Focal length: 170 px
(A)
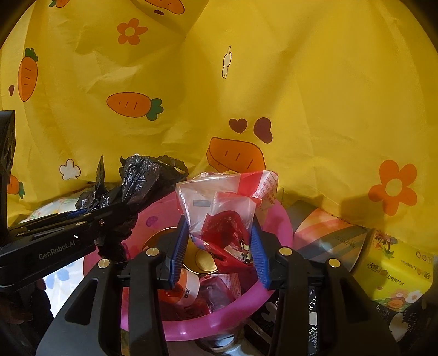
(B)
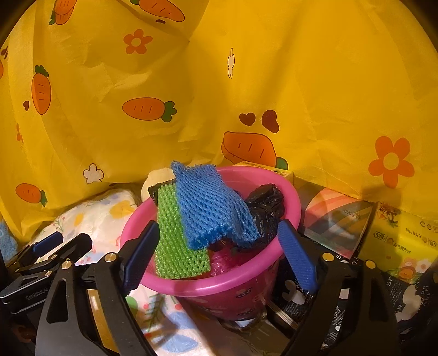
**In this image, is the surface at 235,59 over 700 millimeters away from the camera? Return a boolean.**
false

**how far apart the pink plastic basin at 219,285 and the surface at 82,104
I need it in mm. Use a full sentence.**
Between the pink plastic basin at 219,285 and the surface at 82,104, the distance is 558 millimeters.

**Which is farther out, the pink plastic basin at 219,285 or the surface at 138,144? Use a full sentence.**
In this photo, of the pink plastic basin at 219,285 and the surface at 138,144, the more distant one is the surface at 138,144.

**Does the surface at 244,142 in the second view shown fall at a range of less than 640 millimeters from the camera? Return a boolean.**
true

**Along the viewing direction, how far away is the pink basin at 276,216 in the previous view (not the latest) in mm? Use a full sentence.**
The range from the camera to the pink basin at 276,216 in the previous view (not the latest) is 168 millimeters.

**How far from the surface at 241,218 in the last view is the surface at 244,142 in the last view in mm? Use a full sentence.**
In the real scene, the surface at 244,142 in the last view and the surface at 241,218 in the last view are separated by 284 millimeters, point to point.

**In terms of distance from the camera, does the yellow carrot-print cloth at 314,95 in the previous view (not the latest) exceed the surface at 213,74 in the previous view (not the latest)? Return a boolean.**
false

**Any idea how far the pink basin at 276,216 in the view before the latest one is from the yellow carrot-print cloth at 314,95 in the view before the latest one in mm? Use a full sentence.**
The pink basin at 276,216 in the view before the latest one and the yellow carrot-print cloth at 314,95 in the view before the latest one sit about 178 millimeters from each other.

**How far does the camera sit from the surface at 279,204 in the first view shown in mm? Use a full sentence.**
Seen from the camera, the surface at 279,204 in the first view shown lies at a depth of 184 millimeters.

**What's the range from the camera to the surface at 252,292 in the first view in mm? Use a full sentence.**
The camera depth at the surface at 252,292 in the first view is 95 millimeters.

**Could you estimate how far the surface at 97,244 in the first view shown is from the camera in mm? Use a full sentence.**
The distance from the camera to the surface at 97,244 in the first view shown comes out to 115 millimeters.

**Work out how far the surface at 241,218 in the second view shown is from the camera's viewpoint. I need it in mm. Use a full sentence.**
Relative to the camera, the surface at 241,218 in the second view shown sits at a depth of 149 millimeters.

